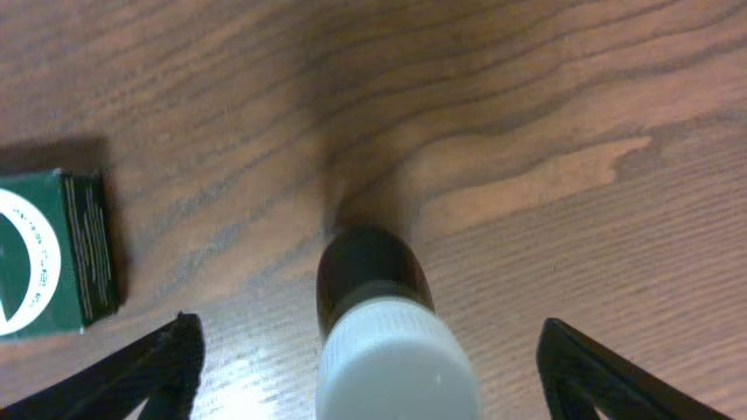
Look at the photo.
Query: The green pack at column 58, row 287: still ahead of the fingertips after they advance 8 cm in the direction they face? (yes/no)
Result: No.
Query: From the camera, how far is the white cap? [cm] Round it. Number only.
Result: 7
Query: State whether the green pack appears left or right of the gripper.
Result: left
